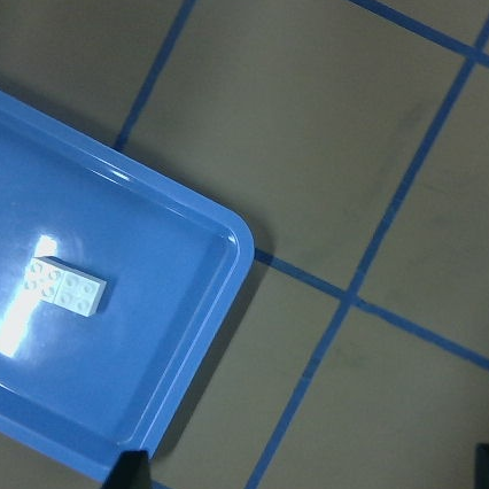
Input: Compute the lateral displacement of the tray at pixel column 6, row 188 from the center of the fingertips.
Output: Left 24.9 cm.
Input: How far forward of the tool tip is the tray, along the tool axis?
Output: 32.9 cm.
Input: how much up/down does the arm need to go, in the tool frame, to face the tray straight on
Output: Up 9.1 cm.
